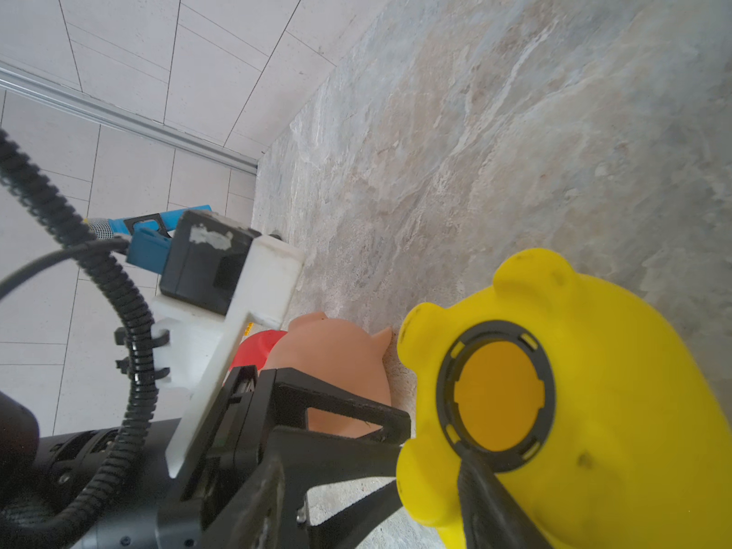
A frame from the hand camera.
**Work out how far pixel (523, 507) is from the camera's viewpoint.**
Its depth is about 0.093 m.

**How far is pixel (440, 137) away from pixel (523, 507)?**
0.256 m or so.

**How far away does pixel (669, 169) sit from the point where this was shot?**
Somewhere near 0.147 m.

